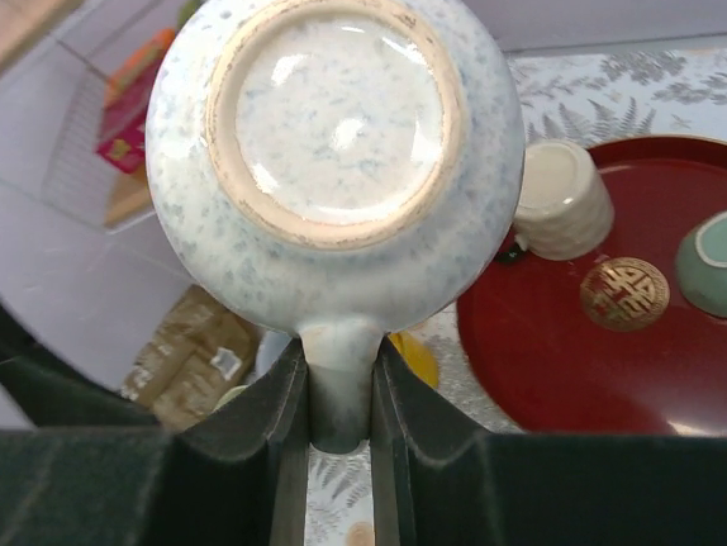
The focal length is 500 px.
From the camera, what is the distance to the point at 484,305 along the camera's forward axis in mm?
518

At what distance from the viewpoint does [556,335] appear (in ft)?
1.537

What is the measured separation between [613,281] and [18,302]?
0.737 metres

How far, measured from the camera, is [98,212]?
536mm

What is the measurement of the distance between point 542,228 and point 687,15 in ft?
0.927

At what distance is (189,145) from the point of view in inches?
4.00

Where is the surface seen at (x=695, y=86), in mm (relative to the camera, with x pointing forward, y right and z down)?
(493, 325, -182)

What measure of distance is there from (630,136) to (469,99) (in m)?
0.453

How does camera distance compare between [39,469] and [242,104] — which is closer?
[39,469]

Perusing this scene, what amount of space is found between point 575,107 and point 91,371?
2.539ft

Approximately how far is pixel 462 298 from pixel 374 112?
42.9 cm

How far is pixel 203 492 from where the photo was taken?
0.132 feet

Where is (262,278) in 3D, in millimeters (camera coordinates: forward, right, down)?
(105, -21, 1)

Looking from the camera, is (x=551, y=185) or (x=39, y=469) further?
(x=551, y=185)

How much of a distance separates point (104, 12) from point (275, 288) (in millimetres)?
597

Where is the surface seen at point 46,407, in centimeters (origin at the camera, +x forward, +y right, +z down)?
(24.1, -15.9, 6.7)

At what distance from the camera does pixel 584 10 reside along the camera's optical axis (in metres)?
0.554

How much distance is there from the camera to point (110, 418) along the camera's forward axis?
9.30 inches

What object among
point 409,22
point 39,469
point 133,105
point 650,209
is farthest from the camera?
point 133,105

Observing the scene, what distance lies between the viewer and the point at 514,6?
0.590m

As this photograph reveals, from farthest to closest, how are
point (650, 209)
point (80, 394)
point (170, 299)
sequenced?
point (170, 299), point (650, 209), point (80, 394)

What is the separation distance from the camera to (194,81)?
10.3 cm

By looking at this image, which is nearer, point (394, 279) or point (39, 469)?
point (39, 469)
